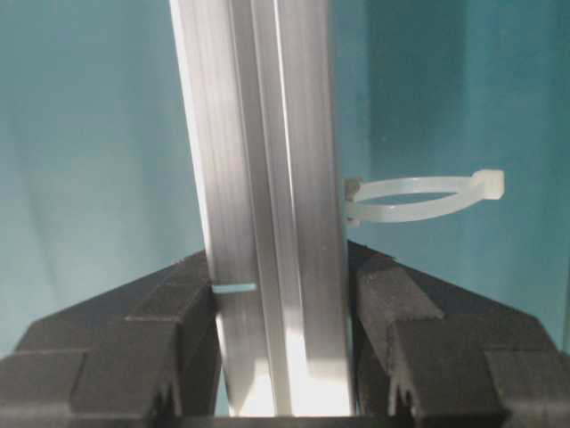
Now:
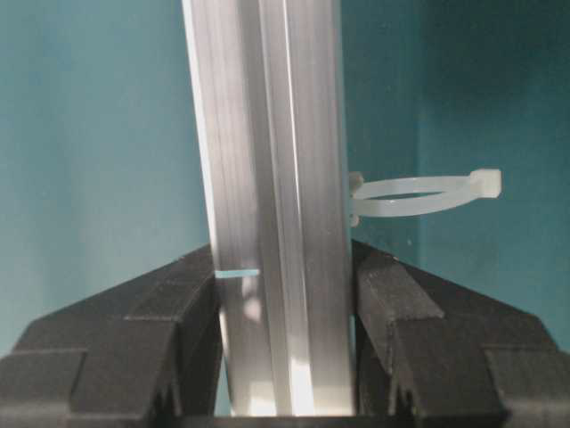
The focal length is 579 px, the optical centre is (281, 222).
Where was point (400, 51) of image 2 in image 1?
[367, 13]
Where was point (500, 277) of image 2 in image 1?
[441, 169]
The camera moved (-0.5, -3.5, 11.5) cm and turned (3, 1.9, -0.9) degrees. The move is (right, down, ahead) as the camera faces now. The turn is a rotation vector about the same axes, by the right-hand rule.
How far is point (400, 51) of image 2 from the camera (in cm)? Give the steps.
In image 1: (367, 13)
Lens distortion: small
Without the rotation = (367, 13) rotated by (-3, -1.9, 0.9) degrees = (349, 49)
Parallax in x = 349 - 400 = -51 px
Pixels from centre = 349 - 281 = 68 px
Depth = (focal length · move right - pixels from centre · move ahead) / parallax = (579 · (-0.5) - 68 · 11.5) / (-51) = (-289.5 - 782) / (-51) = -1071.5 / (-51) = 21.0 cm
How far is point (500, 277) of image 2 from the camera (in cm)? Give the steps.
In image 1: (441, 169)
Lens distortion: small
Without the rotation = (441, 169) rotated by (-3, -1.9, 0.9) degrees = (421, 202)
Parallax in x = 421 - 500 = -79 px
Pixels from centre = 421 - 281 = 140 px
Depth = (focal length · move right - pixels from centre · move ahead) / parallax = (579 · (-0.5) - 140 · 11.5) / (-79) = (-289.5 - 1610) / (-79) = -1899.5 / (-79) = 24.0 cm
